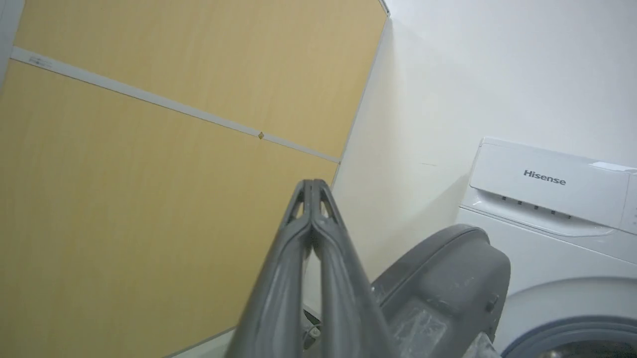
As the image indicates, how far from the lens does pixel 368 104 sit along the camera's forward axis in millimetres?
1136

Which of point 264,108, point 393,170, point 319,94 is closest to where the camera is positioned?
point 264,108

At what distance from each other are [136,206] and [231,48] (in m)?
0.42

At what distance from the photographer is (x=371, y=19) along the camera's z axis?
102.2cm

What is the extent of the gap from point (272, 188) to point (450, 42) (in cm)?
94.8

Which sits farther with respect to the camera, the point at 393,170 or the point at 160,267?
the point at 393,170

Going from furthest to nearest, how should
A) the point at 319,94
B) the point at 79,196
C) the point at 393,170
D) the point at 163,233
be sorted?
1. the point at 393,170
2. the point at 319,94
3. the point at 163,233
4. the point at 79,196

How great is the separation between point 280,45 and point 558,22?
3.326 ft

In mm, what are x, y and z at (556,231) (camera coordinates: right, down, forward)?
(370, 92, 355)

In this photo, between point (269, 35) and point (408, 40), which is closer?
point (269, 35)

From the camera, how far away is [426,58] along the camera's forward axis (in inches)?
40.73

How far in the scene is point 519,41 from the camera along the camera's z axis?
884 mm

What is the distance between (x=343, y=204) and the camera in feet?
3.73

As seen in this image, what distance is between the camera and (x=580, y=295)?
0.34 metres

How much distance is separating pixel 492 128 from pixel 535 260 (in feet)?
2.27

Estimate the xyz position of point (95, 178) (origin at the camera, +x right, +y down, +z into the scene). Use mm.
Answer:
(-419, 11, 449)

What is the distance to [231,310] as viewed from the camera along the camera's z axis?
86.2 centimetres

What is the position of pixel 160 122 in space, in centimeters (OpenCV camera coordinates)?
(-33.1, -10.7, 51.3)

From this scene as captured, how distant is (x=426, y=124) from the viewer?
1006 millimetres

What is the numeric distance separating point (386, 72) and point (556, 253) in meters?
0.96

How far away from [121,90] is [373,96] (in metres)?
0.95

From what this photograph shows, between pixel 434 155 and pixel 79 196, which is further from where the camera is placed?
pixel 434 155

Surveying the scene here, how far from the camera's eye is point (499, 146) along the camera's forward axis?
0.43m
